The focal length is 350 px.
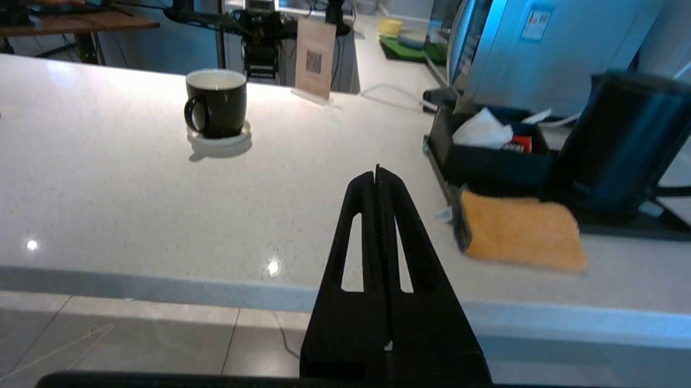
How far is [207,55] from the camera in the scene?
1.658 meters

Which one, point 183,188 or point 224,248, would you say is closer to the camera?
point 224,248

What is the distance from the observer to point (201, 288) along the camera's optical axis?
1.115 feet

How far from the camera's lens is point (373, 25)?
5.009 feet

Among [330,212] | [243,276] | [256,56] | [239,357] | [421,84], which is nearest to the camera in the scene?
[243,276]

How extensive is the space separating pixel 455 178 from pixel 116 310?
132.8cm

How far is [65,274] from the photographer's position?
0.332 m

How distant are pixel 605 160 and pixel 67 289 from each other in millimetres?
678

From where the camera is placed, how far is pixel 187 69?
168.3 centimetres

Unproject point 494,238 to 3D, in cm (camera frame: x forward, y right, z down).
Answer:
(42.6, 17.8, 5.5)

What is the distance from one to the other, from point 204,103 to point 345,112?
0.296 metres

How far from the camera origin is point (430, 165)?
0.580 m

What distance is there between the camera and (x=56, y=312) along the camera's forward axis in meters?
1.253

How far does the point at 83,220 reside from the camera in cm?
39.0

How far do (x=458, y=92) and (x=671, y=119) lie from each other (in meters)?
0.420

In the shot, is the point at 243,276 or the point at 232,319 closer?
the point at 243,276

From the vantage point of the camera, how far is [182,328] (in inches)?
48.13

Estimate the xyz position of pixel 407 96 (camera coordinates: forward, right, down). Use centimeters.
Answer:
(83.7, 14.1, -23.5)

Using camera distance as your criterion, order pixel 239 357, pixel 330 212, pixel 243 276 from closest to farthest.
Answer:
1. pixel 243 276
2. pixel 330 212
3. pixel 239 357

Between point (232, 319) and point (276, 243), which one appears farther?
point (232, 319)

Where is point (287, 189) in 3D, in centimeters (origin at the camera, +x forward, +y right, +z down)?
(47.9, -8.5, -0.7)

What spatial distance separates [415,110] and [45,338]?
142.4 cm

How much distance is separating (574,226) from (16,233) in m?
0.647
